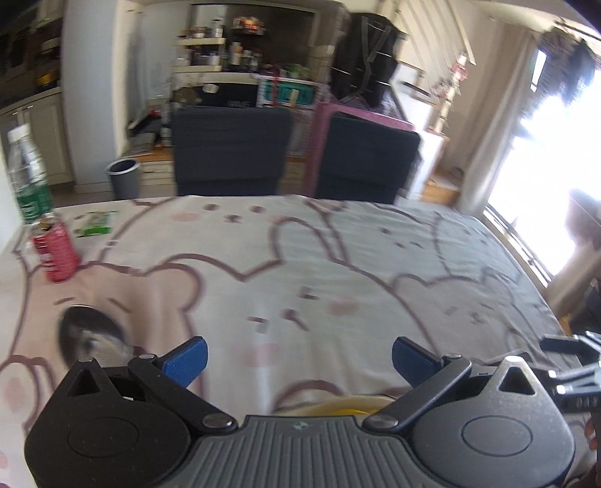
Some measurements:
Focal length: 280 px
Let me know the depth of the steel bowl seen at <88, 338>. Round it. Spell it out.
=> eleven inches
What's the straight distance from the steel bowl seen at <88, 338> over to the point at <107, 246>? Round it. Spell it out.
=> seven inches
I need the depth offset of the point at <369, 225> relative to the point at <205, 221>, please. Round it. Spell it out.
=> three inches
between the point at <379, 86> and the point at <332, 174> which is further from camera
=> the point at <379, 86>
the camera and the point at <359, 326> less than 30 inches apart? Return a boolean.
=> true
